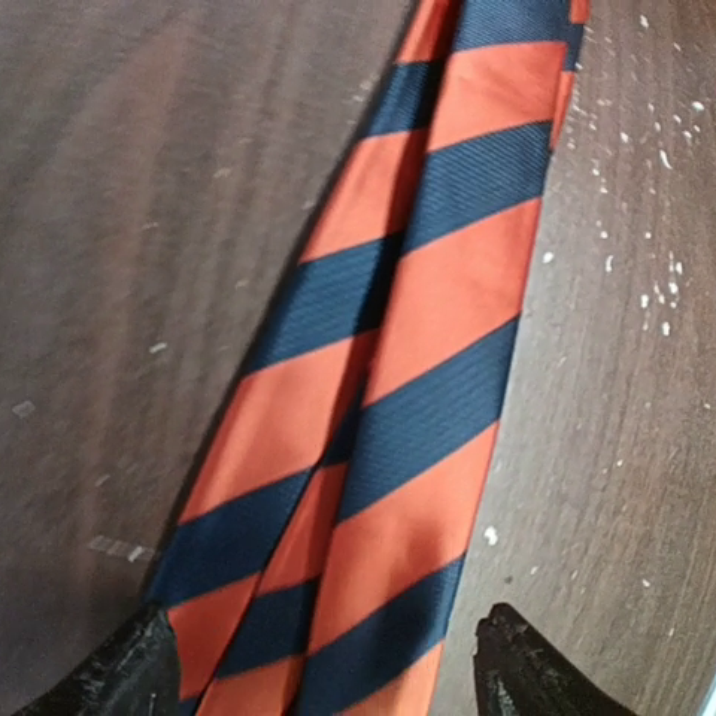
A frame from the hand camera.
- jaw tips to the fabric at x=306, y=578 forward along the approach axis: 0.014 m
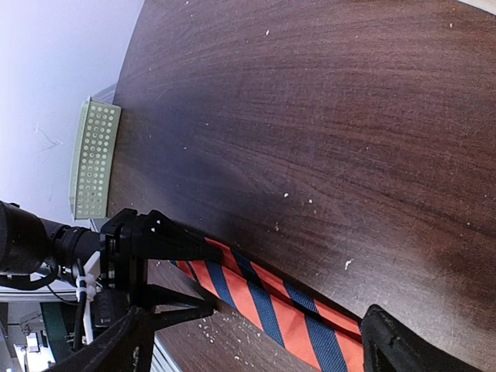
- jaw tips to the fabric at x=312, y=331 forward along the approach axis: 0.036 m
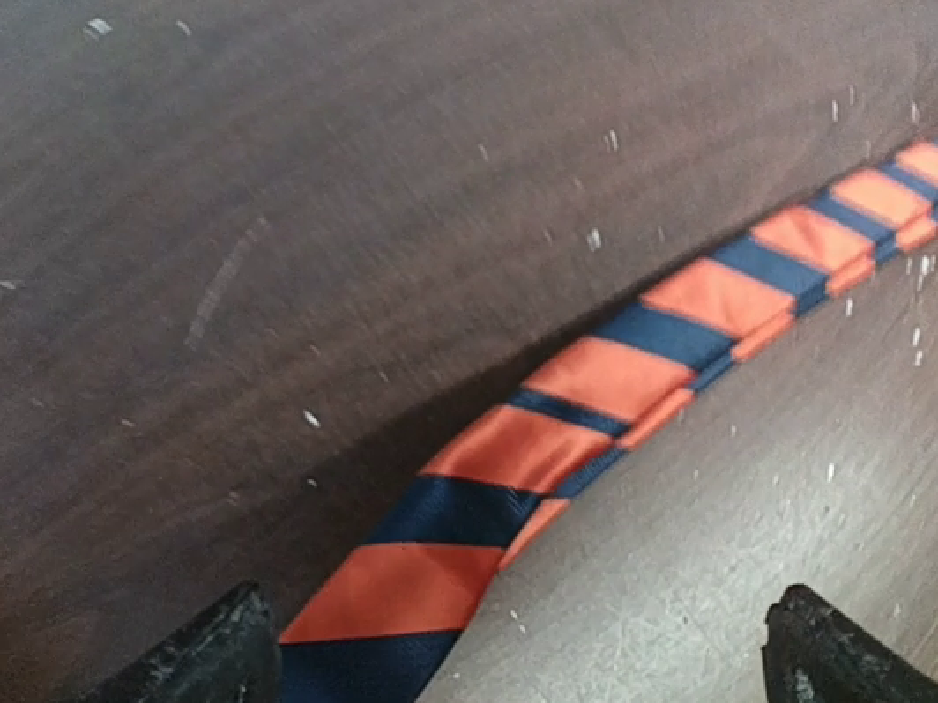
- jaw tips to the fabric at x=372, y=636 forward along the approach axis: 0.042 m
